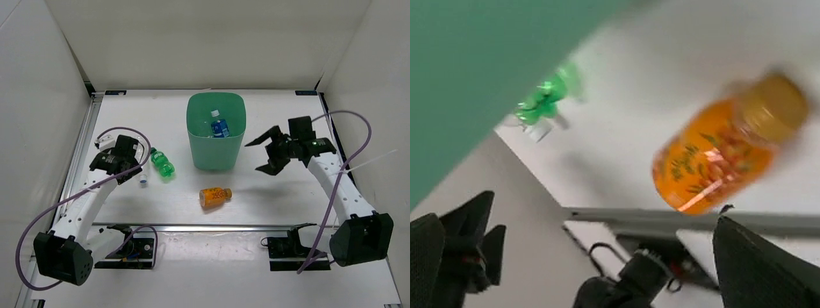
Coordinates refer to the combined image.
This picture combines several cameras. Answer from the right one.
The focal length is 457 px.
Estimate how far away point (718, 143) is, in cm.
29.7
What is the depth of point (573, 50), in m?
0.219
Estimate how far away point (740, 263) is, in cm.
12.2
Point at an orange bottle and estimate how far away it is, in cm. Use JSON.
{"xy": [719, 153], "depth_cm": 29.8}
